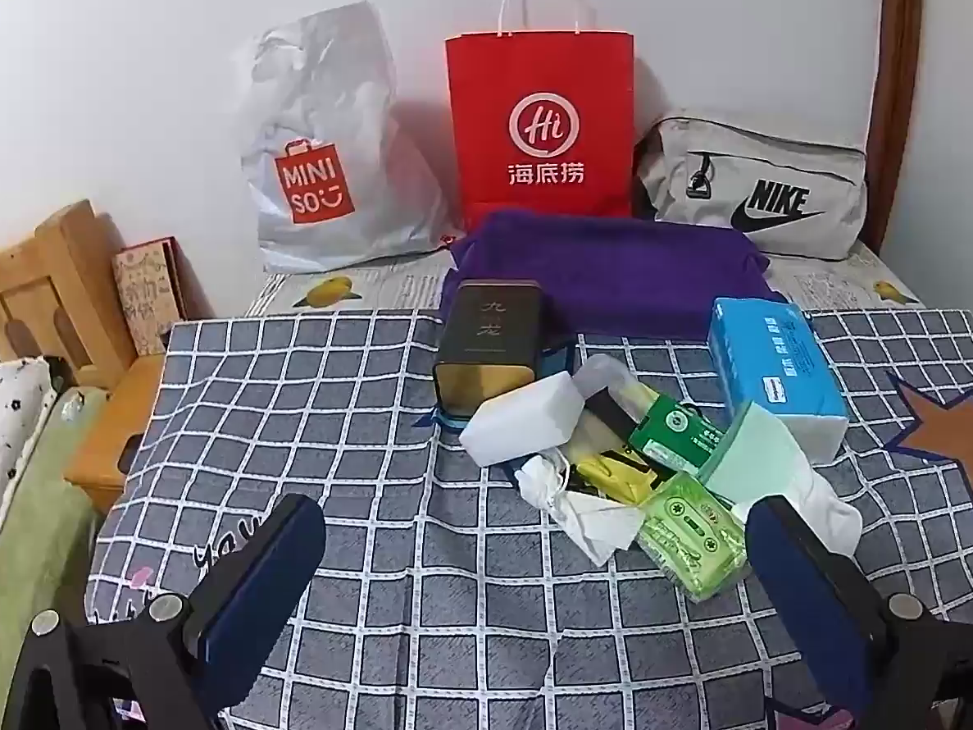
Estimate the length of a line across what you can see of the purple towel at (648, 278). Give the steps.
Real span: about 34.8 cm
Endpoints: (456, 263), (769, 288)
Apparent span = sqrt((769 - 456)^2 + (288 - 263)^2) = 314 px
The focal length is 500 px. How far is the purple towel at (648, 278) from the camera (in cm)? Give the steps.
Depth = focal length * real span / apparent span = 500 * 34.8 / 314 = 55.4 cm
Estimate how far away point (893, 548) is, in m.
0.27
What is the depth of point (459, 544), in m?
0.31
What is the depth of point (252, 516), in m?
0.32
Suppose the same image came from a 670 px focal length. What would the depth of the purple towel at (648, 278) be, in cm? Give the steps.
Depth = focal length * real span / apparent span = 670 * 34.8 / 314 = 74.3 cm
